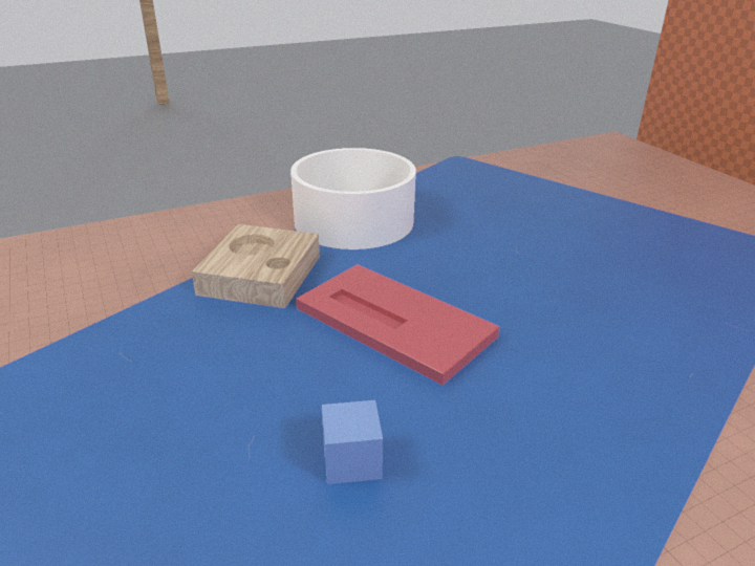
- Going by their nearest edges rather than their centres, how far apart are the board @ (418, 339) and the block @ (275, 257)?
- 0.8cm.
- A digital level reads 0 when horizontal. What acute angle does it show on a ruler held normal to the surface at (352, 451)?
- 0 degrees.
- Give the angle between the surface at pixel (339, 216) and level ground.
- 90 degrees.
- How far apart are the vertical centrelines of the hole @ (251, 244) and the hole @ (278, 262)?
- 3.7cm.
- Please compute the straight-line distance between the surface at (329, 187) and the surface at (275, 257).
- 15.2cm.
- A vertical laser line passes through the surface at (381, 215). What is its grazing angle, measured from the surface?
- 0 degrees.
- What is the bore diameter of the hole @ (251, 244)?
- 3.5cm.
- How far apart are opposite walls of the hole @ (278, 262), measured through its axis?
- 1.8cm.
